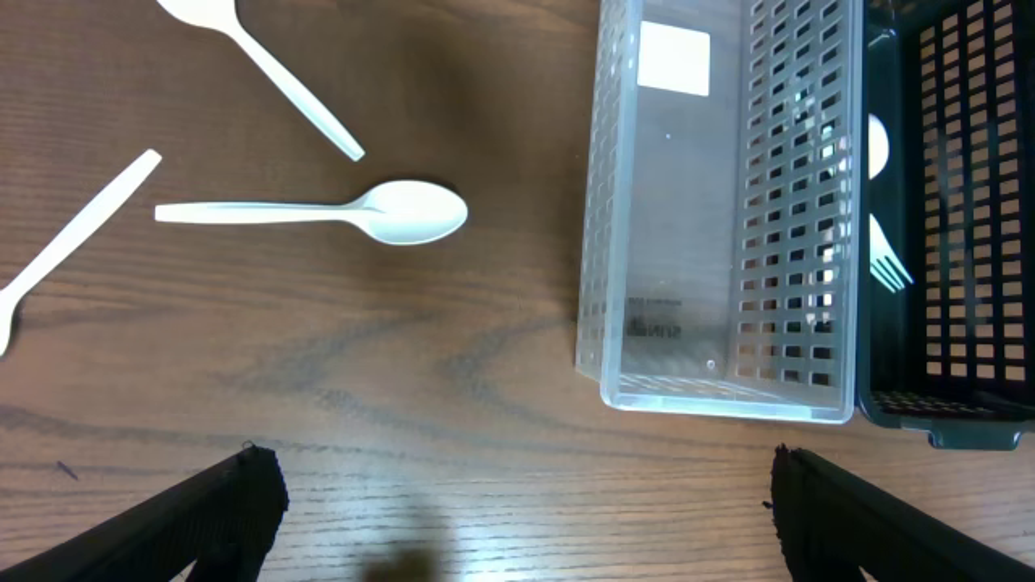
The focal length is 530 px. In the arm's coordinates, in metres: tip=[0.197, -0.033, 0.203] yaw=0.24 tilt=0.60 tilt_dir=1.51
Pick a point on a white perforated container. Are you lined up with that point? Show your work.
White perforated container: at (717, 309)
Where the gripper would land if lowered straight down: (444, 389)
Error right in the picture ≈ 0.174 m
Error up in the picture ≈ 0.051 m
Picture right, in the arm's axes = (cos(yaw), sin(yaw)) = (cos(0.24), sin(0.24)) = (0.971, 0.238)
Picture up, in the arm's axes = (-sin(yaw), cos(yaw)) = (-0.238, 0.971)
Move = error right · picture right + error up · picture up = 0.174 · (0.971, 0.238) + 0.051 · (-0.238, 0.971) = (0.157, 0.091) m
Target = tip + move = (0.197, -0.033) + (0.157, 0.091) = (0.354, 0.058) m
Length of the move = √(0.157² + 0.091²) = 0.181 m
Lined up (within 0.02 m)? 0.181 ≥ 0.02, so no
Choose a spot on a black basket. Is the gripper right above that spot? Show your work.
Black basket: at (946, 330)
Where the gripper would land if lowered straight down: (444, 389)
Error right in the picture ≈ 0.317 m
Error up in the picture ≈ 0.039 m
Picture right, in the arm's axes = (cos(yaw), sin(yaw)) = (cos(0.24), sin(0.24)) = (0.971, 0.238)
Picture up, in the arm's axes = (-sin(yaw), cos(yaw)) = (-0.238, 0.971)
Move = error right · picture right + error up · picture up = 0.317 · (0.971, 0.238) + 0.039 · (-0.238, 0.971) = (0.299, 0.113) m
Target = tip + move = (0.197, -0.033) + (0.299, 0.113) = (0.496, 0.080) m
Length of the move = √(0.299² + 0.113²) = 0.320 m
Lined up (within 0.02 m)? 0.320 ≥ 0.02, so no
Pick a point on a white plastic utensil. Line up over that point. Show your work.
White plastic utensil: at (117, 193)
Where the gripper would land if lowered straight down: (444, 389)
Error right in the picture ≈ -0.177 m
Error up in the picture ≈ 0.103 m
Picture right, in the arm's axes = (cos(yaw), sin(yaw)) = (cos(0.24), sin(0.24)) = (0.971, 0.238)
Picture up, in the arm's axes = (-sin(yaw), cos(yaw)) = (-0.238, 0.971)
Move = error right · picture right + error up · picture up = -0.177 · (0.971, 0.238) + 0.103 · (-0.238, 0.971) = (-0.196, 0.058) m
Target = tip + move = (0.197, -0.033) + (-0.196, 0.058) = (0.001, 0.025) m
Length of the move = √((-0.196)² + 0.058²) = 0.204 m
Already lined up (within 0.02 m)? 0.204 ≥ 0.02, so no
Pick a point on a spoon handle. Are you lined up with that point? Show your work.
Spoon handle: at (303, 99)
Where the gripper would land if lowered straight down: (444, 389)
Error right in the picture ≈ -0.085 m
Error up in the picture ≈ 0.164 m
Picture right, in the arm's axes = (cos(yaw), sin(yaw)) = (cos(0.24), sin(0.24)) = (0.971, 0.238)
Picture up, in the arm's axes = (-sin(yaw), cos(yaw)) = (-0.238, 0.971)
Move = error right · picture right + error up · picture up = -0.085 · (0.971, 0.238) + 0.164 · (-0.238, 0.971) = (-0.122, 0.139) m
Target = tip + move = (0.197, -0.033) + (-0.122, 0.139) = (0.075, 0.106) m
Length of the move = √((-0.122)² + 0.139²) = 0.185 m
Lined up (within 0.02 m)? 0.185 ≥ 0.02, so no
